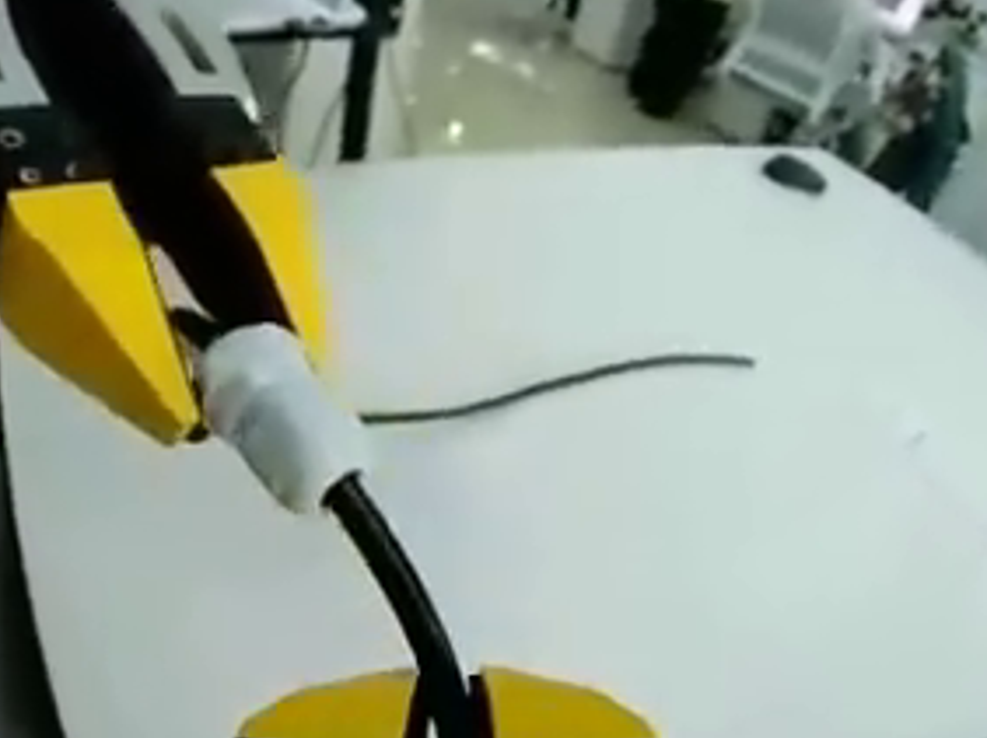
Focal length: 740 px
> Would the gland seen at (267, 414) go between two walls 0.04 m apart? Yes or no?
Yes
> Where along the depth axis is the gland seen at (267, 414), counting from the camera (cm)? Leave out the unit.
12.1
